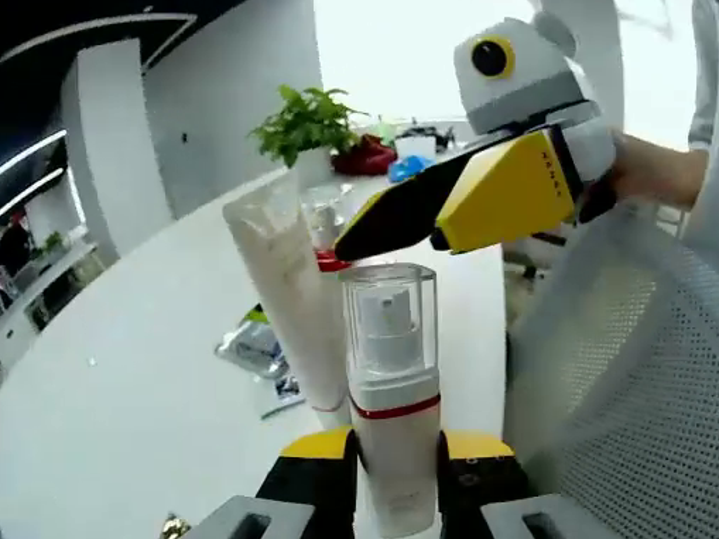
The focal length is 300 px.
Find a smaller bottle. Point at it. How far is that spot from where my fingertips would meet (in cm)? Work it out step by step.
Where the fingertips would meet: at (380, 417), depth: about 12.4 cm
Smaller bottle: at (390, 299), depth: about 8.0 cm
Forward = object depth - fingertip depth = 8.0 - 12.4 = -4.4 cm
Right of the fingertips: about 0.4 cm
Down from the fingertips: about -5.1 cm
Total distance = sqrt(forward^2 + right^2 + down^2) = sqrt((-4.4)^2 + 0.4^2 + (-5.1)^2) = 6.7 cm
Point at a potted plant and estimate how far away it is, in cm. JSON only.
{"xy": [298, 137], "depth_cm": 76.8}
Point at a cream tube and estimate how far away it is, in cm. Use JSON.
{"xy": [302, 306], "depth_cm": 15.5}
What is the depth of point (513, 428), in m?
0.228
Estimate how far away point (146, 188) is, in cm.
187.0
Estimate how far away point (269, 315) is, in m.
0.145
